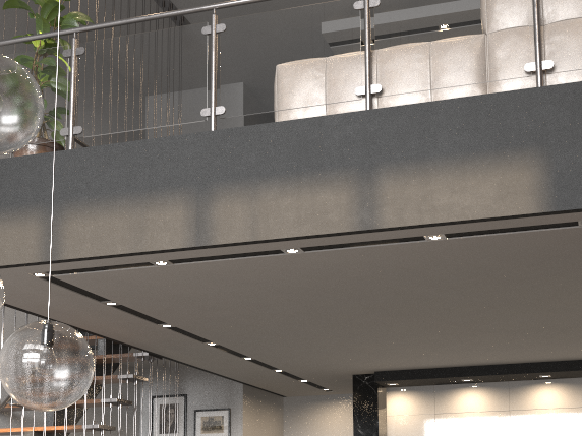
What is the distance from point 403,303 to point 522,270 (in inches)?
39.1

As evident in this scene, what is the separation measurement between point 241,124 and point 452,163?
6.09 m

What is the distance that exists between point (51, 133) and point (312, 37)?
1536mm

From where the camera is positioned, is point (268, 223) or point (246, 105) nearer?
point (268, 223)

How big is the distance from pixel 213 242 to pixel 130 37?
1.33 metres

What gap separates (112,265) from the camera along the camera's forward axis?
4921mm

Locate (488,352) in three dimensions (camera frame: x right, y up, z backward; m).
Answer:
(1.68, -1.12, -7.42)

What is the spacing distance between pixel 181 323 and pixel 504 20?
10.2 ft

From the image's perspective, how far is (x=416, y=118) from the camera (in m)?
4.35

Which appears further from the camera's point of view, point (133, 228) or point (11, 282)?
point (11, 282)

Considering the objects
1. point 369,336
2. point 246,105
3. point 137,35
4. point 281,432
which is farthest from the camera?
point 281,432

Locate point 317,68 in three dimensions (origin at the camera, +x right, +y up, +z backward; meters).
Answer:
(0.14, 0.74, -4.70)

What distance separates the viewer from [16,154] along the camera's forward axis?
550 cm

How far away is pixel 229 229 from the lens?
451 cm

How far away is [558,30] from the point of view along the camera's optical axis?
4322mm

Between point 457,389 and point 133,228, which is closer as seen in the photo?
point 133,228

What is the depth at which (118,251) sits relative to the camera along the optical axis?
469cm

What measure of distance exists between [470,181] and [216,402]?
5.73 m

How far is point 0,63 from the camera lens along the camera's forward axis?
7.37 ft

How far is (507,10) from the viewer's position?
4442 millimetres

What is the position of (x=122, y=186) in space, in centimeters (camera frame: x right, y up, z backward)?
(-86, 15, -480)

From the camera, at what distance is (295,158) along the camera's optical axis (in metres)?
4.51

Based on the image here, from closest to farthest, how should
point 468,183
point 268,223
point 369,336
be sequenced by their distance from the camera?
point 468,183
point 268,223
point 369,336
